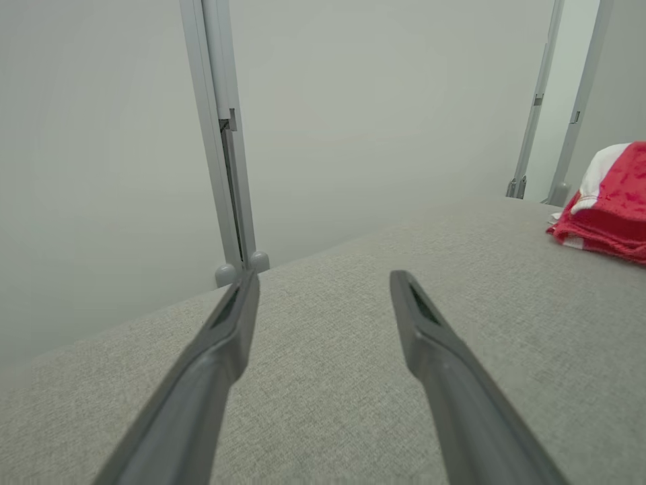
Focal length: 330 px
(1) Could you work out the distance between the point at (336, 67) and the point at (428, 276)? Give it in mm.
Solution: Best guess: 475 mm.
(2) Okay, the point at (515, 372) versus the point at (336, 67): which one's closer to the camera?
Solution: I'd say the point at (515, 372).
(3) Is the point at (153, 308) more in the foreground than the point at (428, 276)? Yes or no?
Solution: No.
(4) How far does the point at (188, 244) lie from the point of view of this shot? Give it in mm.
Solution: It's about 563 mm away.
